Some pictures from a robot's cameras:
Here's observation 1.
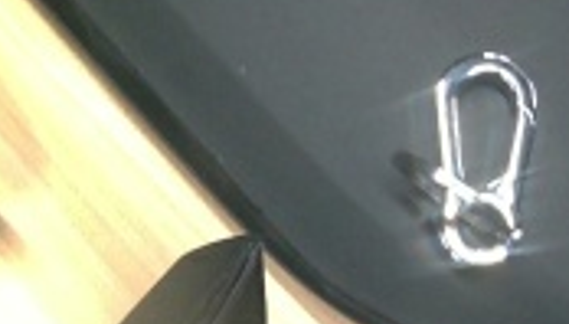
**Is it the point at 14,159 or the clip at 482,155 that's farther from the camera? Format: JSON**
{"estimate": "point at 14,159"}

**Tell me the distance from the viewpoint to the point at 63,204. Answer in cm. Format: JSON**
{"estimate_cm": 18.3}

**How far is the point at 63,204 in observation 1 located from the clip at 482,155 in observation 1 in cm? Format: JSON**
{"estimate_cm": 10.1}

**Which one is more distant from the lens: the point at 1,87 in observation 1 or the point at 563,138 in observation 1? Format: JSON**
{"estimate": "point at 1,87 in observation 1"}

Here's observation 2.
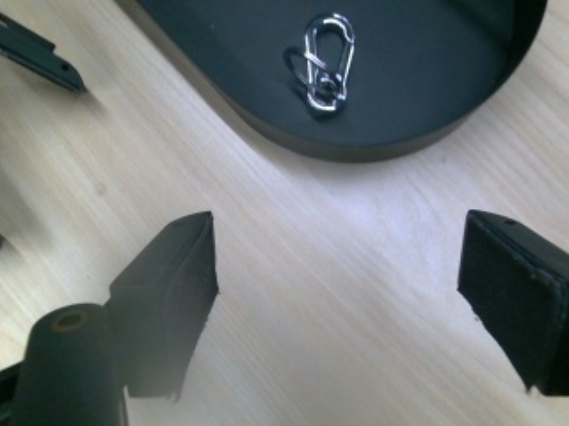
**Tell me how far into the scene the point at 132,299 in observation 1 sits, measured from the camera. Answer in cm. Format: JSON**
{"estimate_cm": 17.4}

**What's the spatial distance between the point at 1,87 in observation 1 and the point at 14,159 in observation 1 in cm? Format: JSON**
{"estimate_cm": 1.9}

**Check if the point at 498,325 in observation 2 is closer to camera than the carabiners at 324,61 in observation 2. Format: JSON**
{"estimate": true}

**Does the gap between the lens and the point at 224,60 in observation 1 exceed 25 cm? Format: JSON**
{"estimate": false}

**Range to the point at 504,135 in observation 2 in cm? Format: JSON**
{"estimate_cm": 17.2}

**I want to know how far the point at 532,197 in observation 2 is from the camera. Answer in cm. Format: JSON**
{"estimate_cm": 16.7}

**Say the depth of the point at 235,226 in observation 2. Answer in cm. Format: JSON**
{"estimate_cm": 17.9}

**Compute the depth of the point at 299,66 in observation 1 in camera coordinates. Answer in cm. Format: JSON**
{"estimate_cm": 17.7}

